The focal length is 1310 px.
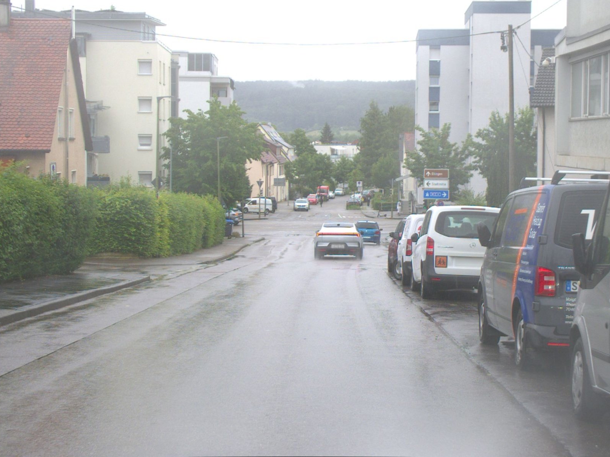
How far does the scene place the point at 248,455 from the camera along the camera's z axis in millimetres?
8257

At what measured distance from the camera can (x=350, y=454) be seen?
8.54 m

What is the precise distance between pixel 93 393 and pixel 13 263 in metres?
14.6

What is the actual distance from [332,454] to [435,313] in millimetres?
17716

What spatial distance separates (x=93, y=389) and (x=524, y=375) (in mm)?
4300

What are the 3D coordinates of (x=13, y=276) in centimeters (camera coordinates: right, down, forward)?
(-579, 94, 2586)

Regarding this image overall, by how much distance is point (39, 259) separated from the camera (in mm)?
28041

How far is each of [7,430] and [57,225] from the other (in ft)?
63.1

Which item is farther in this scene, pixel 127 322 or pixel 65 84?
pixel 65 84

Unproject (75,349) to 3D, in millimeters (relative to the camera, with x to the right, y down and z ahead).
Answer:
(-2707, 1413, 15402)

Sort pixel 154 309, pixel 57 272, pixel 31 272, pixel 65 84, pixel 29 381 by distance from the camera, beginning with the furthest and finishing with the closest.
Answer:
1. pixel 65 84
2. pixel 57 272
3. pixel 31 272
4. pixel 154 309
5. pixel 29 381

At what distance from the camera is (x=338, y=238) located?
2082 inches

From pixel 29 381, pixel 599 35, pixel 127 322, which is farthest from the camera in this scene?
pixel 599 35

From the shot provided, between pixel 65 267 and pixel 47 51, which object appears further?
pixel 47 51

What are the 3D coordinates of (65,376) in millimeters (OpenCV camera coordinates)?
(-2282, 1400, 12448)

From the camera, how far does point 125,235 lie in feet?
154

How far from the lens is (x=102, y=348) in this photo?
15.5 meters

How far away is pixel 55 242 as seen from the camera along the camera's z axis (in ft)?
93.2

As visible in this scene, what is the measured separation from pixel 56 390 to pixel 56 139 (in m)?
38.6

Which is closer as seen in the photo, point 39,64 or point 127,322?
point 127,322

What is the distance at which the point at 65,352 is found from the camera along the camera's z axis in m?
15.3

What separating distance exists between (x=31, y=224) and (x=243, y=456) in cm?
1870

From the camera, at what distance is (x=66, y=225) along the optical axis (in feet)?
97.1
